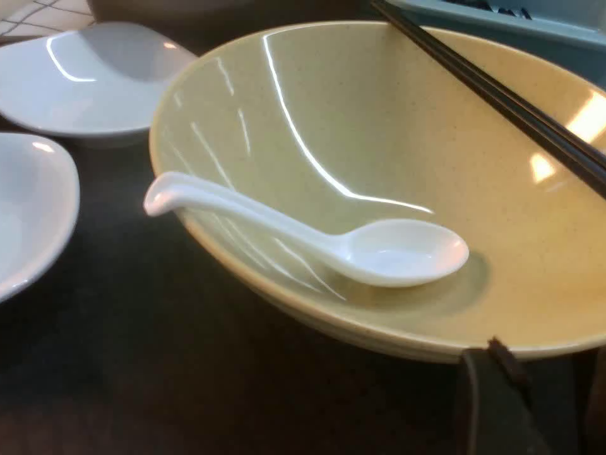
[request] Distance, point (168, 48) to point (407, 176)? (in cm)
[reply] About 19.1 centimetres.
[request] Who is nearer to the camera, point (407, 176) or point (168, 48)?
[reply] Pretty sure it's point (407, 176).
[request] What distance separates point (71, 108) from the camera? (in cm)
[reply] Point (71, 108) sits about 36.8 centimetres away.
[request] If I'm looking through this camera, how far away is point (124, 240)? (in cm)
[reply] Looks like 30.3 centimetres.
[request] Estimate depth: point (50, 156). (in cm)
[reply] Maybe 30.2 centimetres.
[request] how far away is point (333, 378) from the camera in this shot
(in cm)
[reply] 24.6 centimetres, roughly.
